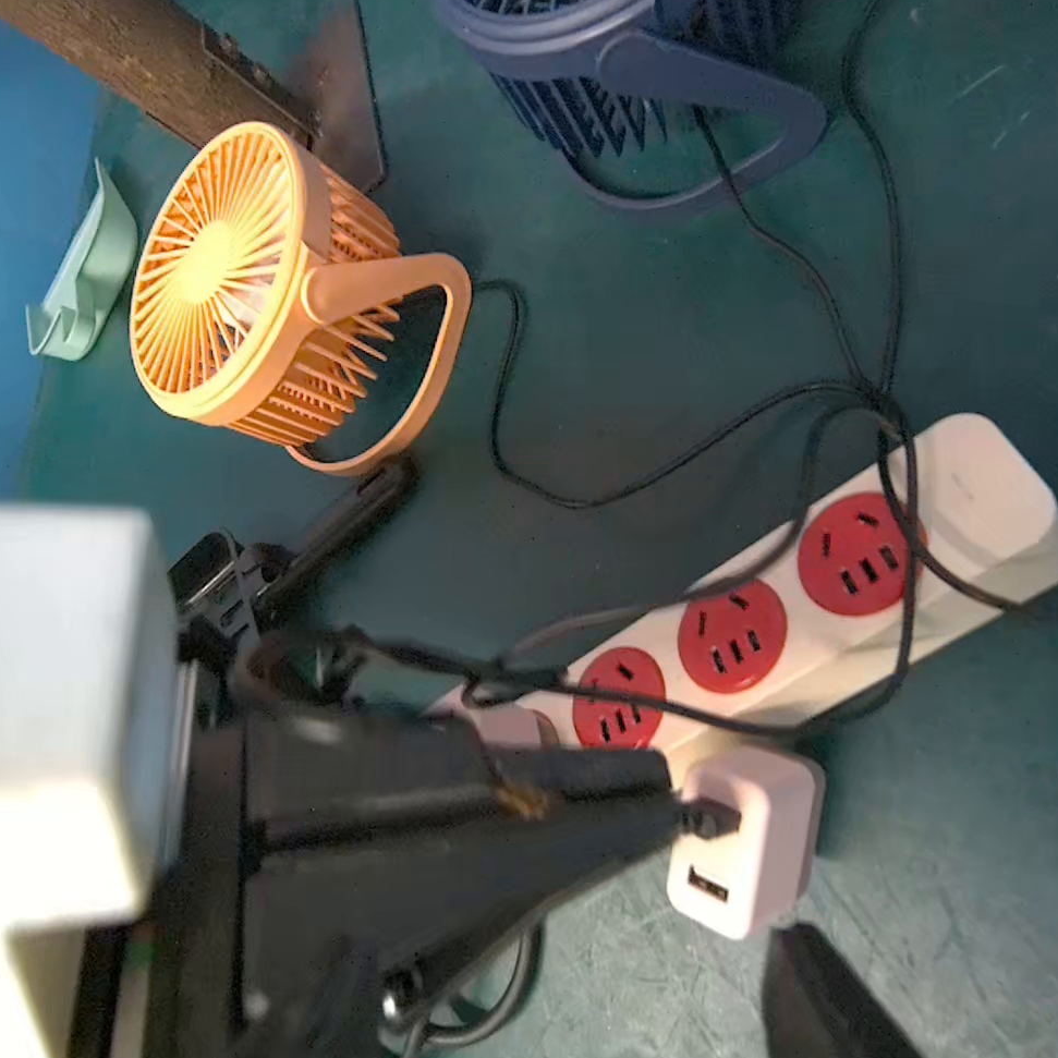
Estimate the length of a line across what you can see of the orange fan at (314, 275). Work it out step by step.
Actual span ≈ 11.5 cm
Edges: (238, 429), (357, 191)
Span in the image = sqrt((357 - 238)^2 + (429 - 191)^2) = 266 px
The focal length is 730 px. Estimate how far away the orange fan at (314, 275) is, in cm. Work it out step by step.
Distance from the camera = focal length * actual span / span in the image = 730 * 11.5 / 266 = 31.6 cm
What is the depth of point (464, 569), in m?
0.34
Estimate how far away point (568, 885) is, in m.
0.13
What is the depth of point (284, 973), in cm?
11.1
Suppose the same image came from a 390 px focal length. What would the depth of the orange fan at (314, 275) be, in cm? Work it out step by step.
Distance from the camera = focal length * actual span / span in the image = 390 * 11.5 / 266 = 16.9 cm
